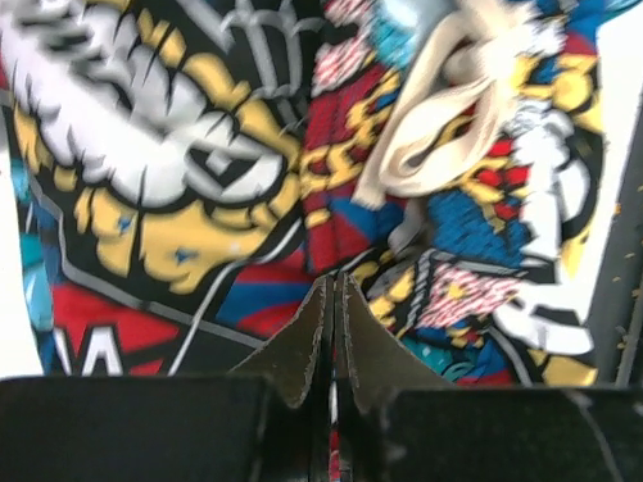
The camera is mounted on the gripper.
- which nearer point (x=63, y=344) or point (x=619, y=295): point (x=63, y=344)
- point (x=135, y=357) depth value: 18.8 cm
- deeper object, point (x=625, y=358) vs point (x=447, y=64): point (x=625, y=358)
